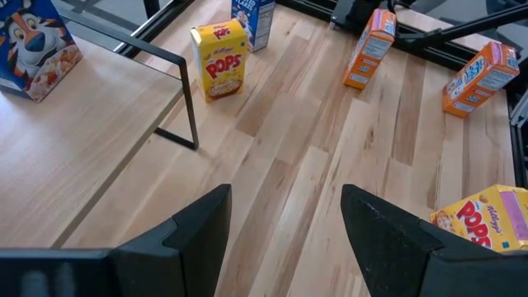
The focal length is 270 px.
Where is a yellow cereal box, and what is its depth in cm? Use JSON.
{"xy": [219, 38], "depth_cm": 37.6}
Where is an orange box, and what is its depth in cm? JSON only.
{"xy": [490, 70], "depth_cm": 44.3}
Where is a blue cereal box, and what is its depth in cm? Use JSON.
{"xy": [41, 54], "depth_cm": 24.6}
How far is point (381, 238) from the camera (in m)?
0.076
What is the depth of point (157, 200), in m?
0.375
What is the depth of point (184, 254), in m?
0.060
